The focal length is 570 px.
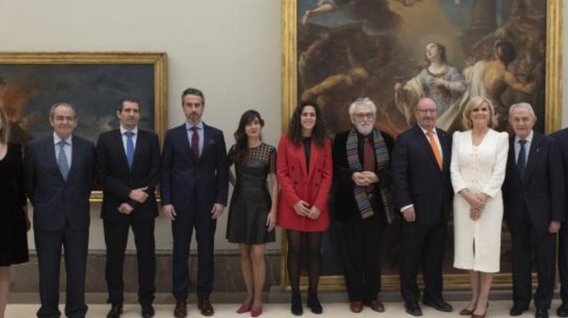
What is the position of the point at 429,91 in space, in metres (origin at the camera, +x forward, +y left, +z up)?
(6.25, -1.60, 0.75)

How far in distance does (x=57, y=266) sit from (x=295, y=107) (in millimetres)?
2828

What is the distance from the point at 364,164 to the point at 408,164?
0.42 meters

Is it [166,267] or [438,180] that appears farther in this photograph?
[166,267]

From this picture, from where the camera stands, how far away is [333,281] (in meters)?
6.23

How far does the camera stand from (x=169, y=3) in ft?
21.0

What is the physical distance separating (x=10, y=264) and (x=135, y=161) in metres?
1.38

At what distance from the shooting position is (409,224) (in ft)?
18.1

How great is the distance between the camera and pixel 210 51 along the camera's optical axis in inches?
252

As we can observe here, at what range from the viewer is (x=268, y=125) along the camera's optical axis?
6404 millimetres

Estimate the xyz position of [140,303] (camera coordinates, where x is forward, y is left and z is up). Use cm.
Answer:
(552, 139, -140)

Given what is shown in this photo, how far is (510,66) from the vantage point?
6.25 m

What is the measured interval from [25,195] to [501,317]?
4.56 metres

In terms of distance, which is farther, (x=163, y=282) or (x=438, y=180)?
(x=163, y=282)

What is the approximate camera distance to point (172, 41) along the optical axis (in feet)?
21.0

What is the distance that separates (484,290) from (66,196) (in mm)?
3963

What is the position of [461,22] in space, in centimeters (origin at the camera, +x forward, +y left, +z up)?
(627, -196, 150)

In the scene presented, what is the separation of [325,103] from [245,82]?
0.94 m

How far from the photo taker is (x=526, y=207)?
5.30m

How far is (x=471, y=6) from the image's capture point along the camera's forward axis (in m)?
6.26
